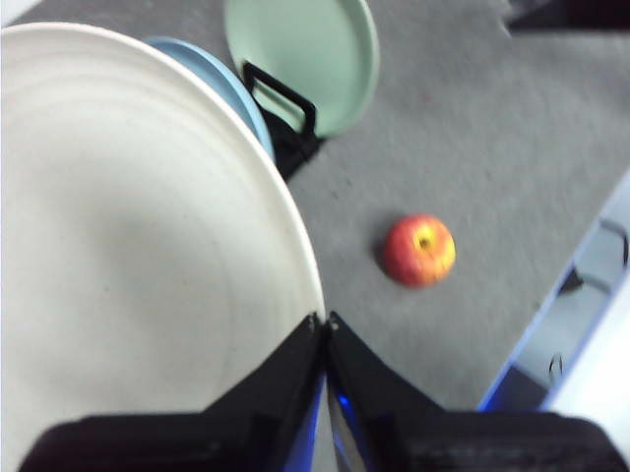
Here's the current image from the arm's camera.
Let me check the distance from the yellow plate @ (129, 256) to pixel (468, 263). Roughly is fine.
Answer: 0.40 m.
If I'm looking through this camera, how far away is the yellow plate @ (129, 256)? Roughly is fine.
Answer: 0.17 m.
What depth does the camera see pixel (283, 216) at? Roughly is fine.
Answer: 0.14 m.
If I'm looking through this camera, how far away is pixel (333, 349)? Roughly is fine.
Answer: 0.11 m.
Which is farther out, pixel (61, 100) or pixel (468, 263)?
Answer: Pixel (468, 263).
